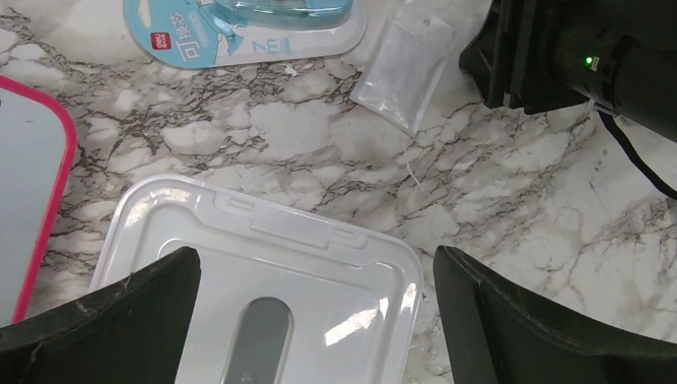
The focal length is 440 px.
Between the spot at pixel column 525, row 91 and the spot at pixel column 156, row 363, the one lying at greater depth is the spot at pixel column 525, row 91.
Of the spot at pixel column 408, row 272 and the spot at pixel column 41, row 111, the one nearer the lens is the spot at pixel column 41, row 111.
As far as I can tell, the spot at pixel column 234, row 252 is 28 cm from the camera.
The distance from the camera to the spot at pixel column 419, row 129 is 35 cm.
